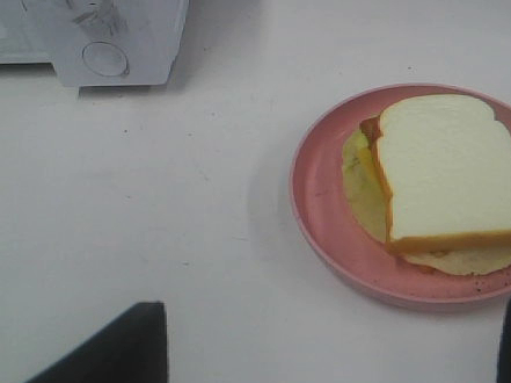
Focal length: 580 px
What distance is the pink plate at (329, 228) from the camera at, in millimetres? about 429 millimetres
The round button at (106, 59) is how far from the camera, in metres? about 0.491 metres
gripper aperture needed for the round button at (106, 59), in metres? about 0.036 metres
